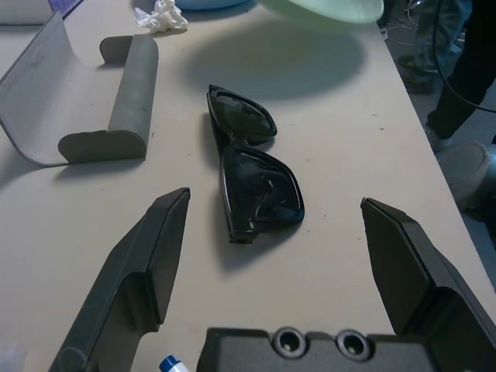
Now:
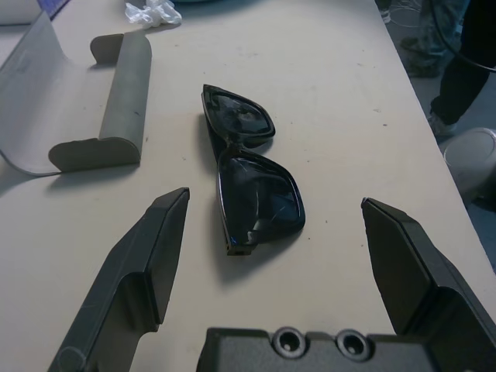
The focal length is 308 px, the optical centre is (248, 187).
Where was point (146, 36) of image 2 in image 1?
[154, 39]
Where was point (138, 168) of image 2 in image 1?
[144, 162]
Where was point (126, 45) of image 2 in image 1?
[135, 46]
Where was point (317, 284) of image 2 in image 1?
[315, 274]
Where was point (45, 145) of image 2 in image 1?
[54, 136]
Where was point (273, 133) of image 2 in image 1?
[275, 133]
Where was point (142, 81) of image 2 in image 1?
[149, 80]
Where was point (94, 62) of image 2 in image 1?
[102, 62]
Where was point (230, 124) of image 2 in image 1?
[234, 122]
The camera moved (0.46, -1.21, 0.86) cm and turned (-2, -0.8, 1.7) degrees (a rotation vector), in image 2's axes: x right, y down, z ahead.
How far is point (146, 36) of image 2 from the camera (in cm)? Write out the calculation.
Match in image 1: (154, 39)
Lens distortion: small
With the camera's turn undone = (154, 39) rotated by (2, 0.8, -1.7) degrees = (153, 29)
Disparity in x = 153 - 146 = 7 px, too small to triangulate
Estimated depth: about 38.0 cm
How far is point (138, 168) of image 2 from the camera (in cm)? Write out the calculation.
Match in image 1: (144, 162)
Lens distortion: small
With the camera's turn undone = (144, 162) rotated by (2, 0.8, -1.7) degrees = (148, 154)
Disparity in y = 154 - 168 = -14 px
Pixels from centre = 154 - 187 = -33 px
Depth = (focal length * move down - pixels from centre * move ahead) / disparity = (308 * (-1.21) - (-33) * 0.86) / (-14) = (-372.68 - (-28.38)) / (-14) = -344.3 / (-14) = 24.6 cm
